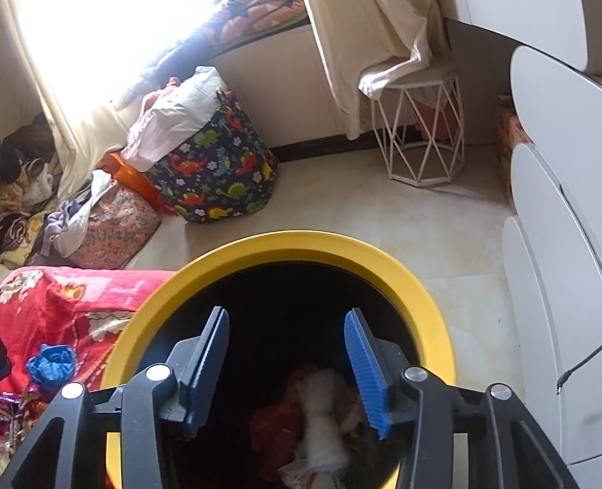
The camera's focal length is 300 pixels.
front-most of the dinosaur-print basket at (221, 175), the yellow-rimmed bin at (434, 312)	the yellow-rimmed bin
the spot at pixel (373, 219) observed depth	1010 mm
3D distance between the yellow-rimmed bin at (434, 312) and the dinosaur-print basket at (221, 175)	1056 mm
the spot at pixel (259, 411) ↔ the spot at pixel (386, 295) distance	258 mm
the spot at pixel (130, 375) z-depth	210 mm
